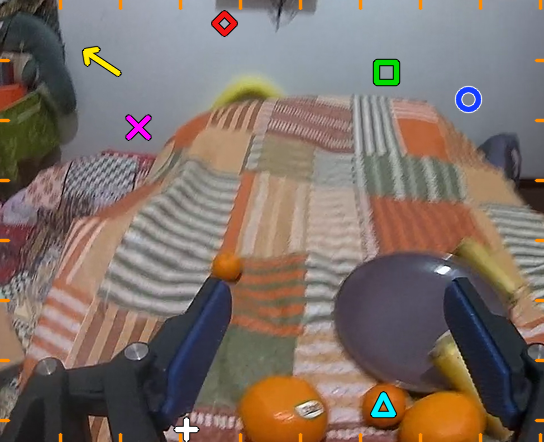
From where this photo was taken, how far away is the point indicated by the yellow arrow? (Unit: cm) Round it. 127 centimeters
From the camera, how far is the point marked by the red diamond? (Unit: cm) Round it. 125 centimeters
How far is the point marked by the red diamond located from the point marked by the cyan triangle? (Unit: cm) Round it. 143 centimeters
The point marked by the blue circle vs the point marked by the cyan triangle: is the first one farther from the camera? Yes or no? yes
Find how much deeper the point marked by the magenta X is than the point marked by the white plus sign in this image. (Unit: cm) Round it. 127 centimeters
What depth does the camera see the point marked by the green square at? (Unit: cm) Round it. 137 centimeters
